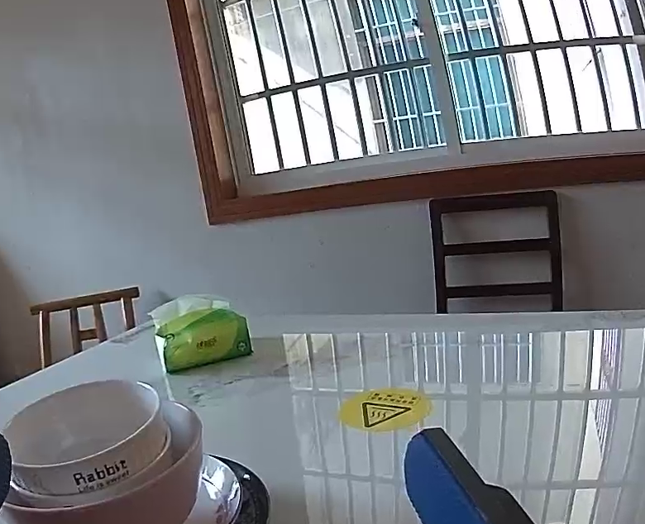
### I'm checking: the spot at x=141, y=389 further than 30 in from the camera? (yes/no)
No

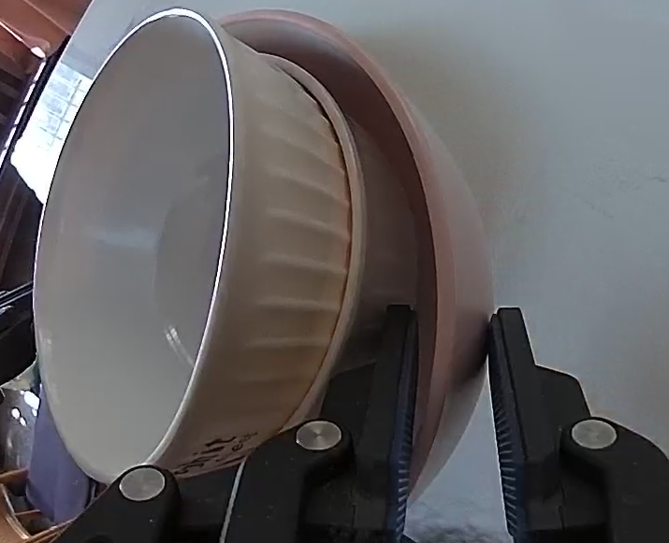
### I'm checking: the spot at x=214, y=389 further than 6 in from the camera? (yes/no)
No

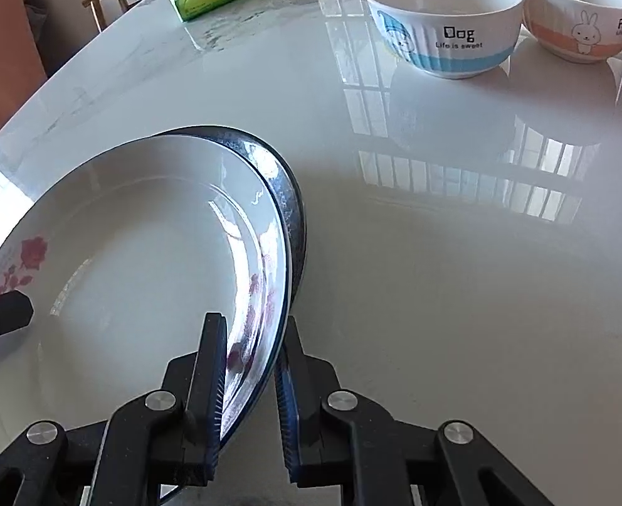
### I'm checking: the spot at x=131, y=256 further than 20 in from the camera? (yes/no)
No

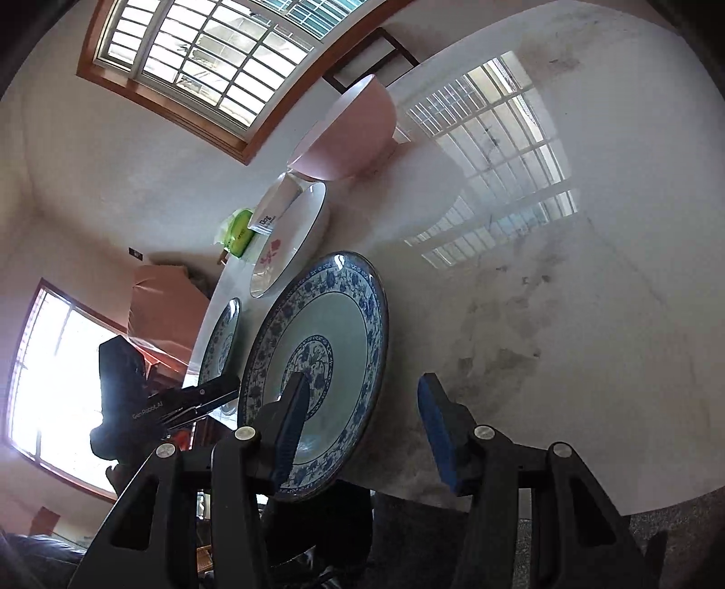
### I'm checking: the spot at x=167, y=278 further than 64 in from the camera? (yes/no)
Yes

